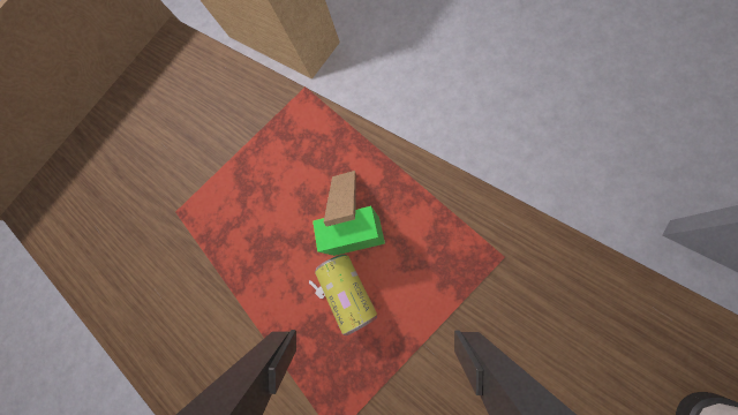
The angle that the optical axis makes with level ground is 72 deg.
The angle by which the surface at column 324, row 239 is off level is 0 deg.
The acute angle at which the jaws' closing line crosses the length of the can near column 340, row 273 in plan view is 62 deg.
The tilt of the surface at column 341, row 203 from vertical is 48 deg.
